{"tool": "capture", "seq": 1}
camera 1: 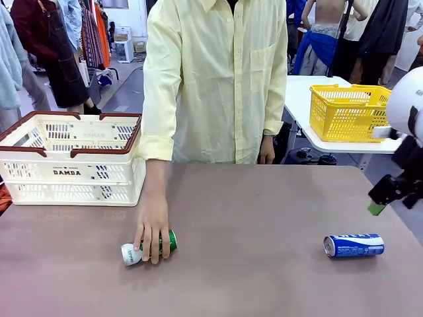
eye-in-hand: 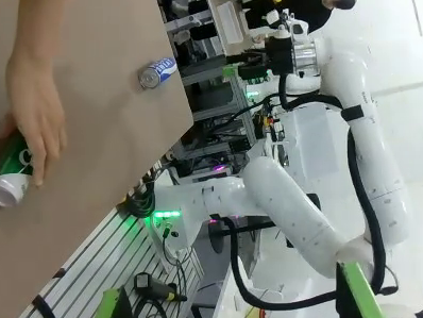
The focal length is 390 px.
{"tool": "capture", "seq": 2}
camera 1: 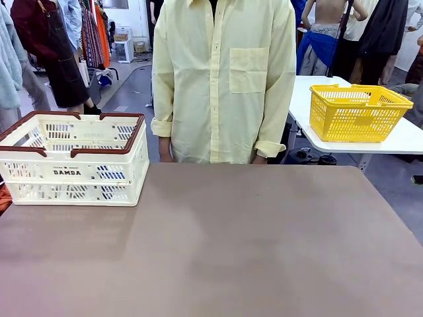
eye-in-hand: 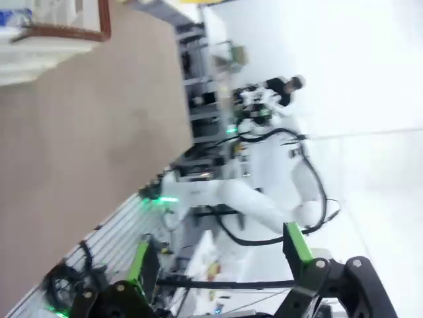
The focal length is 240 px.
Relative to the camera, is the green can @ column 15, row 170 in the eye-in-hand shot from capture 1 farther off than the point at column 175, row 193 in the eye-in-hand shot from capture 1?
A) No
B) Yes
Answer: A
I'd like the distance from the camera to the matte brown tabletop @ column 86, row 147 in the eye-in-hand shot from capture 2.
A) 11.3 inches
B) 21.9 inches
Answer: B
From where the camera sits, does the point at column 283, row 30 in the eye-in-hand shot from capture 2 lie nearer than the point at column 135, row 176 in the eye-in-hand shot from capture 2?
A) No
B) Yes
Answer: A
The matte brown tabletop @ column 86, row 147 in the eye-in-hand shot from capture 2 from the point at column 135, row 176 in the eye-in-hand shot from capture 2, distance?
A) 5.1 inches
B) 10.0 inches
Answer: B
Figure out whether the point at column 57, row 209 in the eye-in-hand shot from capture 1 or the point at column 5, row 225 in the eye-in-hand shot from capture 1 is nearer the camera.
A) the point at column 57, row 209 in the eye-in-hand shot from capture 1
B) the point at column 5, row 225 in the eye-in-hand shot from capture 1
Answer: B
